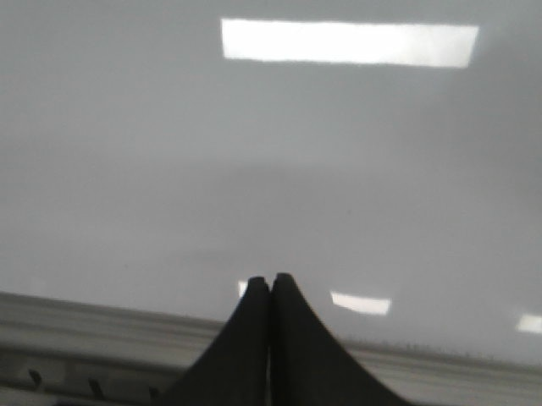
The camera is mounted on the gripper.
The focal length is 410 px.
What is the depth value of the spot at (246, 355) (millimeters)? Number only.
76
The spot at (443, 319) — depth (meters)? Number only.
0.208
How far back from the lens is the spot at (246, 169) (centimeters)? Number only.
21.6
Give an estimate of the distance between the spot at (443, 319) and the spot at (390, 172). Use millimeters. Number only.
78
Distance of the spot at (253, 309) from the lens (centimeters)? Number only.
9.3
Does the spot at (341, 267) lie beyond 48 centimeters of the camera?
no
